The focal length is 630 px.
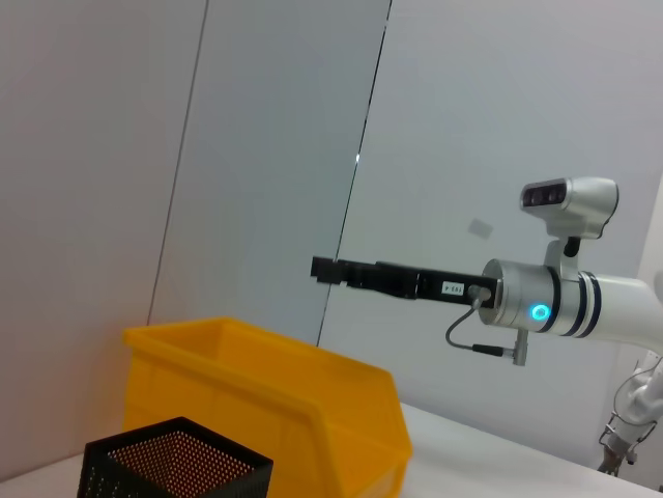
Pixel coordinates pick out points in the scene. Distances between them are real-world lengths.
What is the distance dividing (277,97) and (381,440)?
1.257 feet

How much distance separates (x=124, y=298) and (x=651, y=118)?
2.200 ft

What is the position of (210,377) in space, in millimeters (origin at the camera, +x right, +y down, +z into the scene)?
(-86, 95, 476)

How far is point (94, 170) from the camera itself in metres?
0.493

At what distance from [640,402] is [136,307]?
5.663 ft

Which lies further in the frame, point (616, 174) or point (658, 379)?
point (658, 379)

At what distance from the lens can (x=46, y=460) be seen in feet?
1.695

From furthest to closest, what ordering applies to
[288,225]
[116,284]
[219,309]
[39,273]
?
1. [288,225]
2. [219,309]
3. [116,284]
4. [39,273]

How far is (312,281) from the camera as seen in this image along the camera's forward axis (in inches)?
35.44

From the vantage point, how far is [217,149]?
62.5cm

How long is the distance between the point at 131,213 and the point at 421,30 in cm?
55.2

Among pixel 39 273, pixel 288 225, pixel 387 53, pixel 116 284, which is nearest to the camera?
pixel 39 273

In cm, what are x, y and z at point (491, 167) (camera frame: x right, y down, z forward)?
(23.0, -11.6, 87.3)

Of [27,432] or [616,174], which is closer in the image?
[27,432]

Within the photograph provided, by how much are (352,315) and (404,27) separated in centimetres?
42.7

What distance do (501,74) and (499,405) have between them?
0.453 metres

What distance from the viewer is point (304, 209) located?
0.823m

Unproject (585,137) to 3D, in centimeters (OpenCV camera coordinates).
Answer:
(34.1, -14.9, 83.1)

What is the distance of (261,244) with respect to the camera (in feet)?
2.439

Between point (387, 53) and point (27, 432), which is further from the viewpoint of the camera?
point (387, 53)

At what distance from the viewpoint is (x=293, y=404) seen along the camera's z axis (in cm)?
44.1

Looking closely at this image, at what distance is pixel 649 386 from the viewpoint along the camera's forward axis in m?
1.852

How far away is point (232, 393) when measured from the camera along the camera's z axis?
0.469 metres
